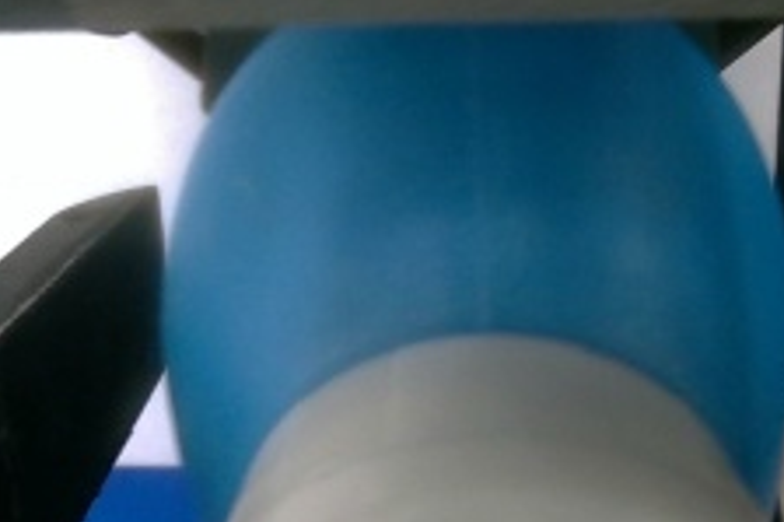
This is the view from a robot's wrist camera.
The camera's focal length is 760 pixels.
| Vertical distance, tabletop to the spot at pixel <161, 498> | 1.6 cm |
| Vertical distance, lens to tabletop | 24.4 cm |
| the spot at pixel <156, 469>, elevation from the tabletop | 0.0 cm |
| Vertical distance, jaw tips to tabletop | 13.9 cm |
